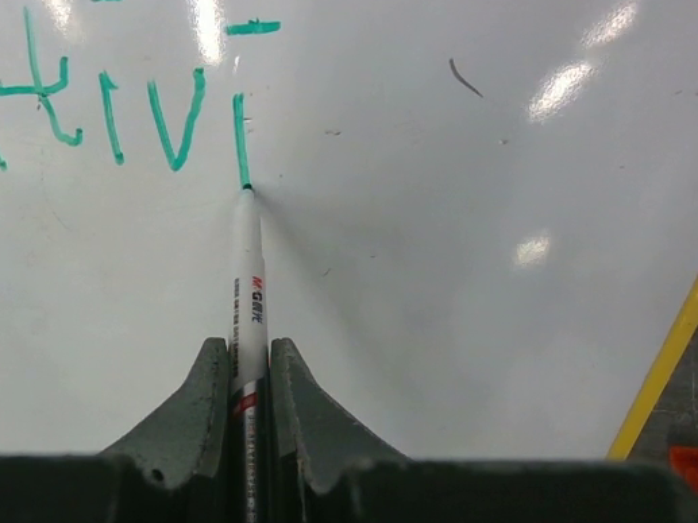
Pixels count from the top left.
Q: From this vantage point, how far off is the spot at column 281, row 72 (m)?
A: Approximately 0.169m
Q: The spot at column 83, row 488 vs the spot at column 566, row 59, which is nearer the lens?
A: The spot at column 83, row 488
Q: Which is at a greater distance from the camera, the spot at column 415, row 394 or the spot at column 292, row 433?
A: The spot at column 415, row 394
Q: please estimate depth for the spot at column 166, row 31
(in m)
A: Approximately 0.167m
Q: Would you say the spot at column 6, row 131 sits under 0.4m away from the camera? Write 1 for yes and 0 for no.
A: 1
